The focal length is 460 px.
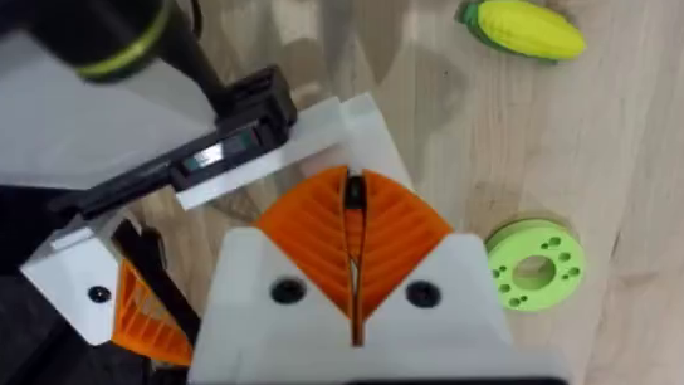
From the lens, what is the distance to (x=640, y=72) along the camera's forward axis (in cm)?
34.8

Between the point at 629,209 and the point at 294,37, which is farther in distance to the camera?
the point at 629,209

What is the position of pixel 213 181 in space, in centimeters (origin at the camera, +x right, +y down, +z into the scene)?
(-4.9, -0.4, 17.6)

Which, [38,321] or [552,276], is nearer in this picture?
[552,276]

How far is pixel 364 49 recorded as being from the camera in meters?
0.34

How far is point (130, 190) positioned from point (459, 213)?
0.29 m

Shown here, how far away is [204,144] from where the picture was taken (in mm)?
170

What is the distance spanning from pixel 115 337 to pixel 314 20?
241mm

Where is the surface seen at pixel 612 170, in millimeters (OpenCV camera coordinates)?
(227, -19, 384)

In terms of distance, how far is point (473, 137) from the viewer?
1.219ft

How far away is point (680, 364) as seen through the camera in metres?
0.48

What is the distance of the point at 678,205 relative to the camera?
0.40 meters

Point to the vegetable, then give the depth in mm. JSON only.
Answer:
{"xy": [523, 27], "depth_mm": 304}

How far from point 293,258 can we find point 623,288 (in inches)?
15.90

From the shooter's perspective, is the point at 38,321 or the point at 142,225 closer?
the point at 142,225

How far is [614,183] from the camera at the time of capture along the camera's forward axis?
0.39m

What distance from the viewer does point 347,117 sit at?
18.0 cm

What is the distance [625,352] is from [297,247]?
0.46m
